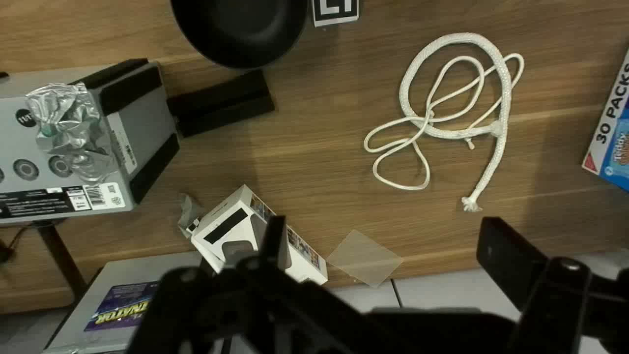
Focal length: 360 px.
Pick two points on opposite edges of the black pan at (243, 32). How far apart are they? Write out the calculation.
Actual size ≈ 15.0 cm
Opposite edges: (184, 34), (299, 34)
Size in pixels = 299 − 184 = 115 px
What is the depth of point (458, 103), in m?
0.593
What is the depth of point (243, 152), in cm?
61.9
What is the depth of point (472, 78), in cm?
57.6
